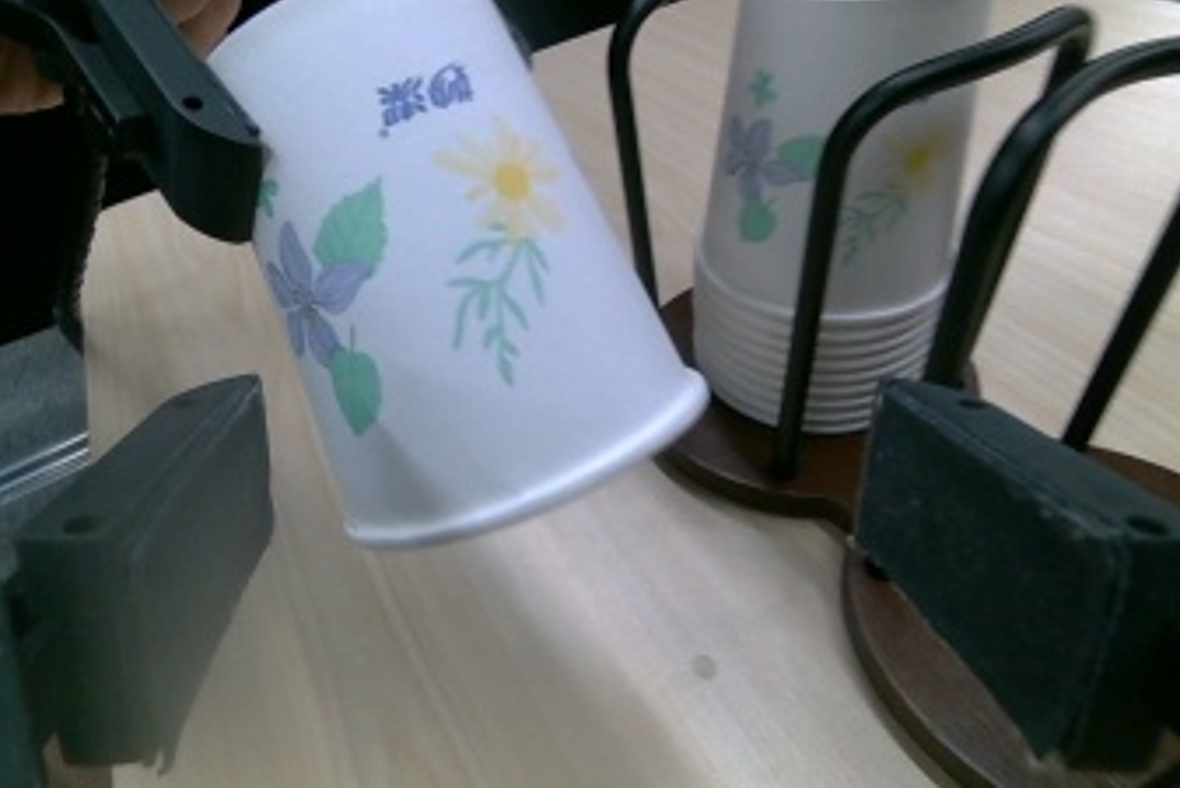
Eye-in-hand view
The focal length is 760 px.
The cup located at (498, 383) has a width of 0.053 m.
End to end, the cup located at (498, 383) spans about 0.084 m.
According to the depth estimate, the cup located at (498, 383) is 0.113 m from the camera.
